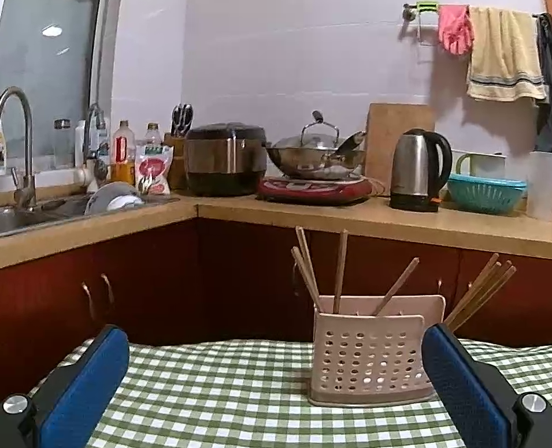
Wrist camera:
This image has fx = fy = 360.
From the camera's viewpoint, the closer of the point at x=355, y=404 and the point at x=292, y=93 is the point at x=355, y=404.
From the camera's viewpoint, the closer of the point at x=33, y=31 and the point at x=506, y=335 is the point at x=506, y=335.
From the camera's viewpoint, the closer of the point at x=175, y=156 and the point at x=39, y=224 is the point at x=39, y=224.
